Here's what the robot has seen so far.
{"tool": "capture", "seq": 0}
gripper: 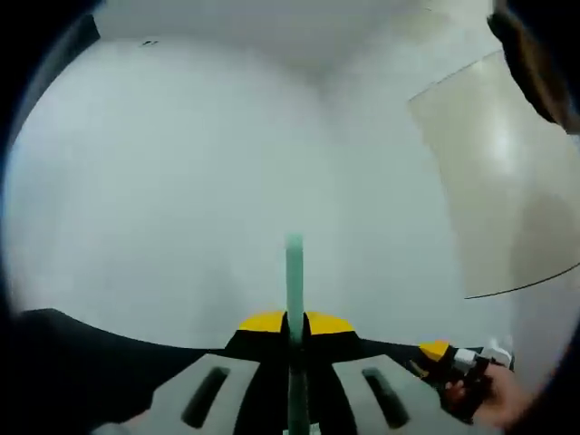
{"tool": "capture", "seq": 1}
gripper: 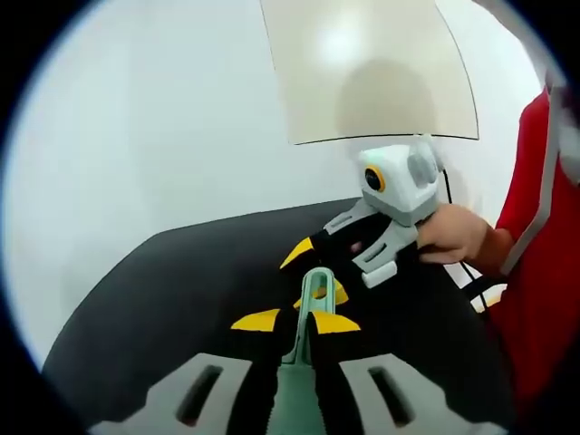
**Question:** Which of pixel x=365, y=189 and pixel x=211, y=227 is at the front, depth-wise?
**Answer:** Pixel x=365, y=189

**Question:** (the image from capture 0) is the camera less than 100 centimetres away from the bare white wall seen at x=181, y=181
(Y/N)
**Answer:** Y

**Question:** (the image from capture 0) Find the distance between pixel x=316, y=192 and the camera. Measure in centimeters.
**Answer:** Roughly 85 centimetres

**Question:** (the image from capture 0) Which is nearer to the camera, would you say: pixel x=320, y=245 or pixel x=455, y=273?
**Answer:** Pixel x=455, y=273

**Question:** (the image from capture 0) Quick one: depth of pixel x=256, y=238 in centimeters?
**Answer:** Roughly 66 centimetres

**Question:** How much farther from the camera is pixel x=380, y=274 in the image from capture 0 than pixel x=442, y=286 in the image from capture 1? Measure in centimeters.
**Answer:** 49 centimetres

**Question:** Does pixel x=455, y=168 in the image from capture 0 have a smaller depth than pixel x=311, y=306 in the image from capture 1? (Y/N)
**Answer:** N

